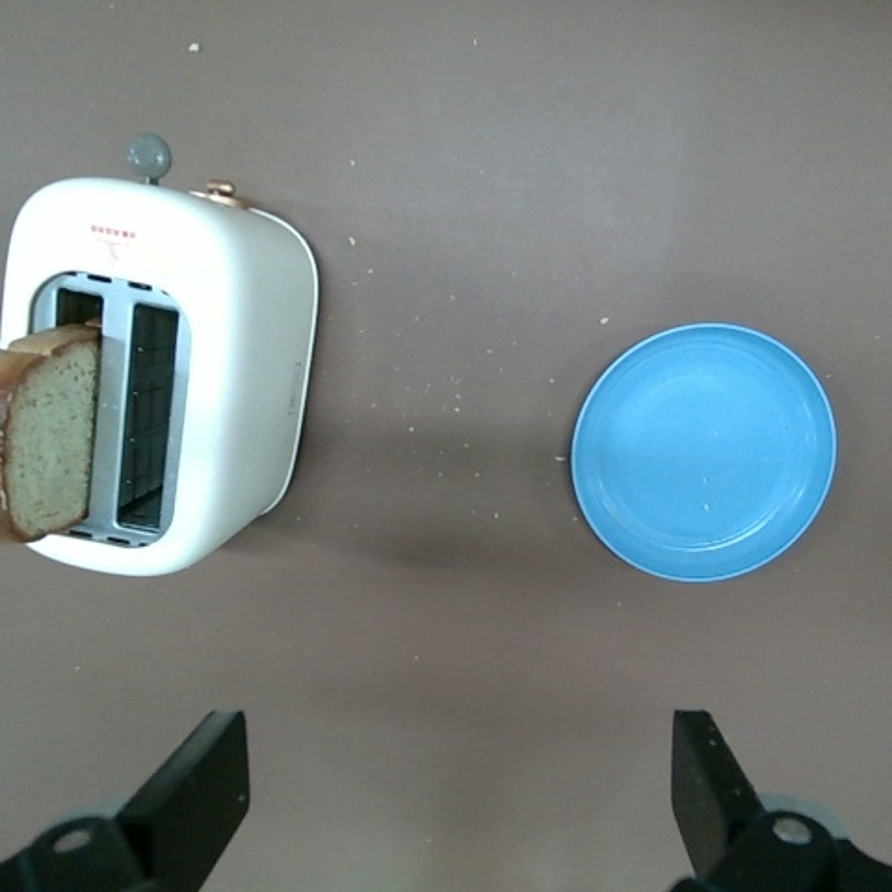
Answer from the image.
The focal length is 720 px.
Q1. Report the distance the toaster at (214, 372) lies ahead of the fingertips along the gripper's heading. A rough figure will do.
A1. I'd say 0.24 m.

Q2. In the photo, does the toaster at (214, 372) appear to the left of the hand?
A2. yes

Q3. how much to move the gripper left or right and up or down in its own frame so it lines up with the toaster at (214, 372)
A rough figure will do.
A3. Shift 0.15 m to the left and 0.09 m up.

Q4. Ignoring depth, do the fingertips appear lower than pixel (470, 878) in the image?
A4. No.

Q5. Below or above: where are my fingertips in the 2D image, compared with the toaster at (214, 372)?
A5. The fingertips appear below the toaster at (214, 372) in the 2D image.

